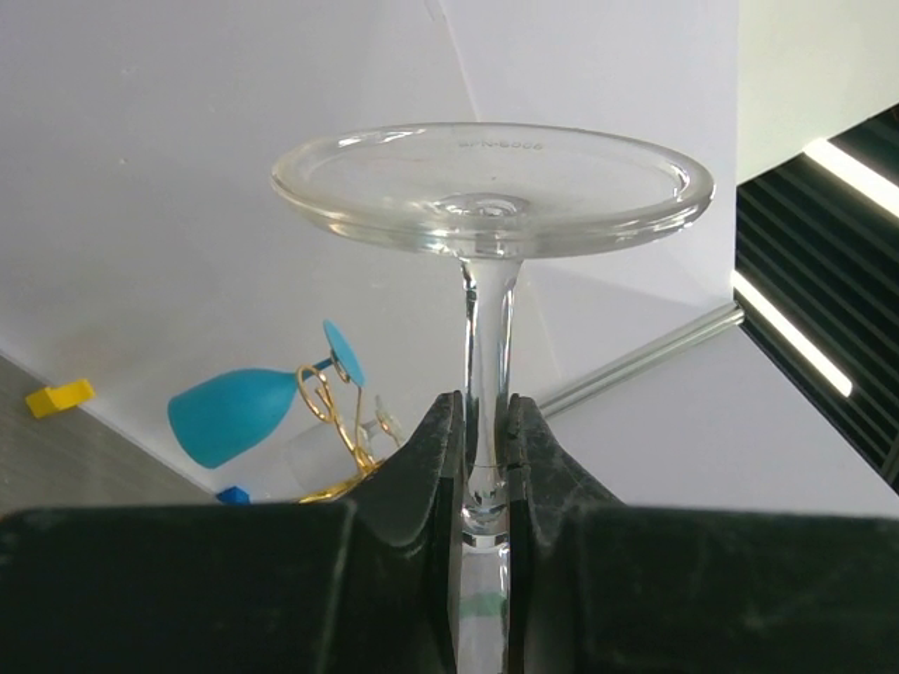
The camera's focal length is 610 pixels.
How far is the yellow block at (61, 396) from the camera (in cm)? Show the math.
True size ~ 7.0 cm
Endpoints: (30, 407), (91, 386)
Apparent size = sqrt((91 - 30)**2 + (407 - 386)**2) = 65 px
Depth = focal length * true size / apparent size = 610 * 7.0 / 65 = 65.7 cm
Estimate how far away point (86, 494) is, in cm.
66.5
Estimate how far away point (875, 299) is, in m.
2.282
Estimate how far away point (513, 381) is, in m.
1.033
